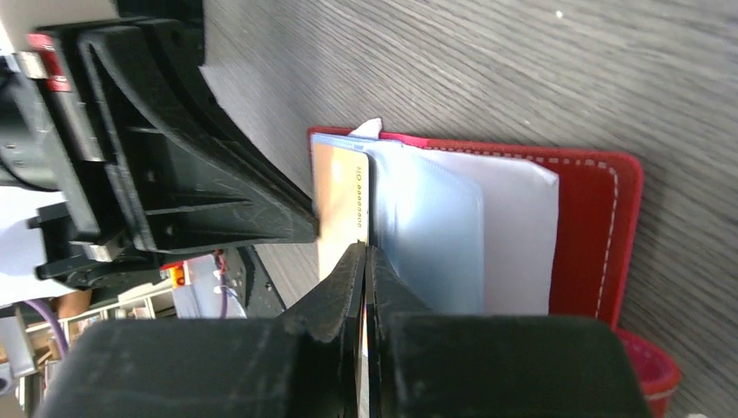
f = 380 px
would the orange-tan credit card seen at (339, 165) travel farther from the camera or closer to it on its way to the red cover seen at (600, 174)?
Closer.
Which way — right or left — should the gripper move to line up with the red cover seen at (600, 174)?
Right.
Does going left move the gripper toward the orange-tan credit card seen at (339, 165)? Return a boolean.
True
